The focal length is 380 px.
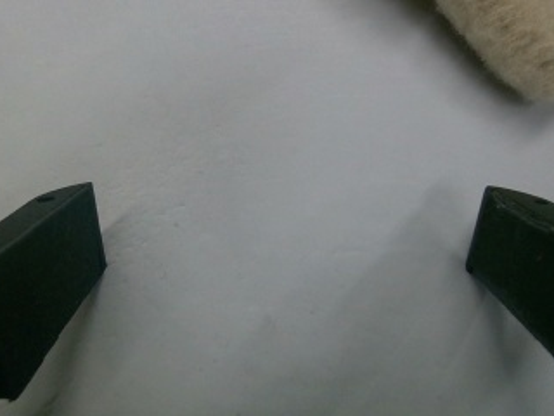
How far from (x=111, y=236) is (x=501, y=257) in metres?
0.09

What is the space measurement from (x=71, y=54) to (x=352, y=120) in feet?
0.31

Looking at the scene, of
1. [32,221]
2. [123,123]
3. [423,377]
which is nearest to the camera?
[32,221]

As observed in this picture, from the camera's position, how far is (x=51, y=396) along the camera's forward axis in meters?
0.08

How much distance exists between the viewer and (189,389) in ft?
0.27

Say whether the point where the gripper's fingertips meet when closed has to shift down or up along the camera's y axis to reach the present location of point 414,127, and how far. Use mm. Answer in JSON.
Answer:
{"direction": "up", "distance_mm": 27}

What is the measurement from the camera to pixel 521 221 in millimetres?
71

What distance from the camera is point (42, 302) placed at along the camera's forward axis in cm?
6.4

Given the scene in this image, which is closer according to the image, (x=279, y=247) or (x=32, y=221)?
(x=32, y=221)

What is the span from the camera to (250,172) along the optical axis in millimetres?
107

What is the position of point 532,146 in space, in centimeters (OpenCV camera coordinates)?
(7.8, -1.9, 11.7)

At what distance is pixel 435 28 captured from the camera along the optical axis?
0.448 ft

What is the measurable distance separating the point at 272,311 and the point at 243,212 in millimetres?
27

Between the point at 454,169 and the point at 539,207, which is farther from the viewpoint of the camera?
the point at 454,169

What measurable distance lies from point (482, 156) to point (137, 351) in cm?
10.9

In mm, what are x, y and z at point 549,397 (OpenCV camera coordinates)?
(62, 43, 88)

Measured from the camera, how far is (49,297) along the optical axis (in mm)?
66

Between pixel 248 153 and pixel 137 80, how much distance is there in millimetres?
44

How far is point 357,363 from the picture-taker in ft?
0.29

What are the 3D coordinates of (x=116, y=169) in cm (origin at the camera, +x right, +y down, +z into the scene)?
(-4.5, -1.1, 10.4)

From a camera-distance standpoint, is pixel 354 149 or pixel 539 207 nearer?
pixel 539 207

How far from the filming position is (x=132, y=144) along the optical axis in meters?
0.11

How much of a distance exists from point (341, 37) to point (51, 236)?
0.11 meters

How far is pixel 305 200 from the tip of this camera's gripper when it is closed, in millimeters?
9

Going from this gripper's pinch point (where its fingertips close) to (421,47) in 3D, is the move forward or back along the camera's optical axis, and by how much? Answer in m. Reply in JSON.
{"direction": "forward", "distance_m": 0.020}

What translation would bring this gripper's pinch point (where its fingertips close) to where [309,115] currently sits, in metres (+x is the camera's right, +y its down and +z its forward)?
(0.005, -0.031, 0.004)

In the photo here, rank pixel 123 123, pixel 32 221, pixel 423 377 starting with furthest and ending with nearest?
pixel 123 123
pixel 423 377
pixel 32 221
